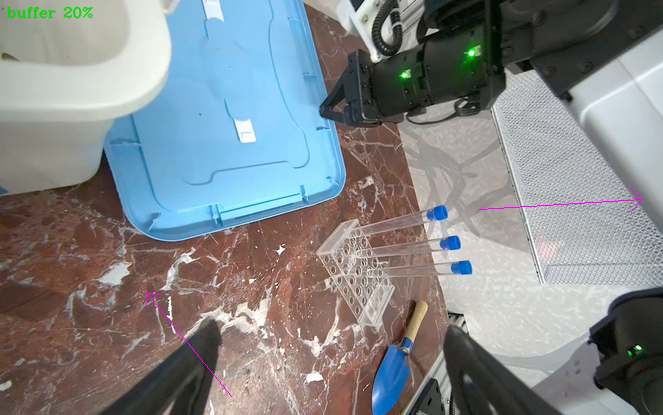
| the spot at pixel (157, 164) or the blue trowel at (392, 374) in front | spot at pixel (157, 164) |
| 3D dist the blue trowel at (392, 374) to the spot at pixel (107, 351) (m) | 0.379 |
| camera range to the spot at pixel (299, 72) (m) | 0.356 |
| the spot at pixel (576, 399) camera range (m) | 0.216 |
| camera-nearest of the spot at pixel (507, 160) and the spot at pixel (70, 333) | spot at pixel (70, 333) |
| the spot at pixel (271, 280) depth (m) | 0.286 |
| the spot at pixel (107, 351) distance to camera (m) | 0.184 |
